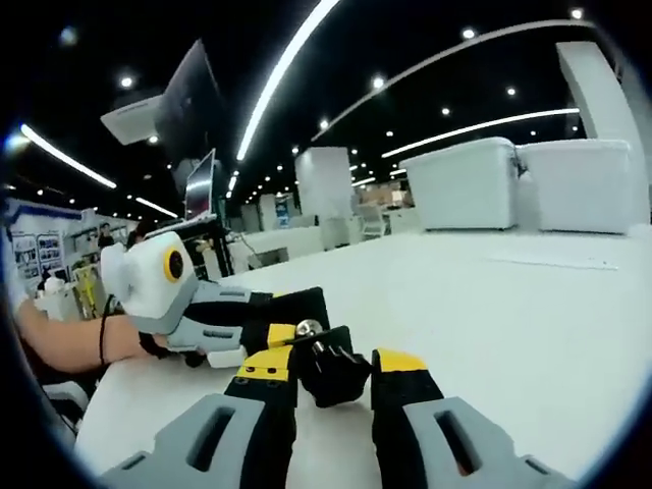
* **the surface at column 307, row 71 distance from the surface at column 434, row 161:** 274 cm.
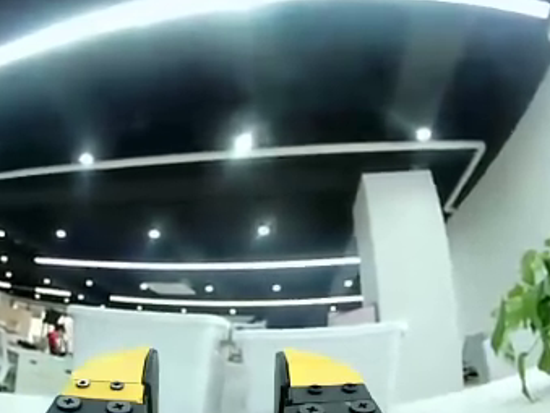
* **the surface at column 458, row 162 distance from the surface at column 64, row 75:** 420 cm.
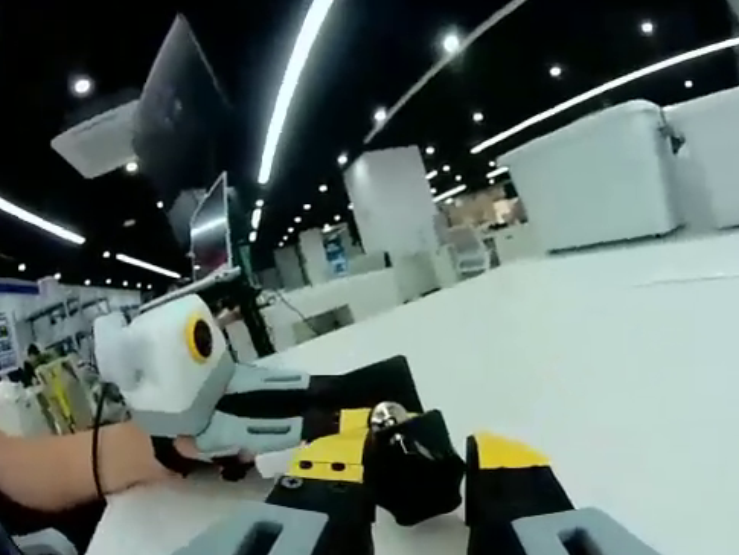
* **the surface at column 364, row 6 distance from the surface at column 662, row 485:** 324 cm.
